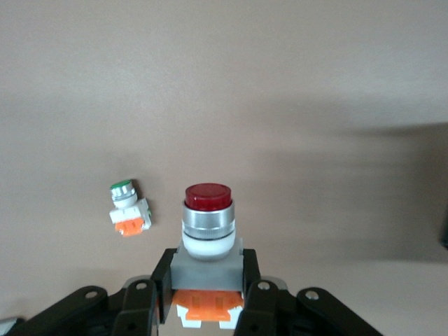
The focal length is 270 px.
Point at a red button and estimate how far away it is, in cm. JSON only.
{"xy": [204, 196], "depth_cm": 13.1}
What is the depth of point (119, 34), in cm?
29.3
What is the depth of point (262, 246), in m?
0.352
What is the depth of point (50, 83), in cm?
31.0
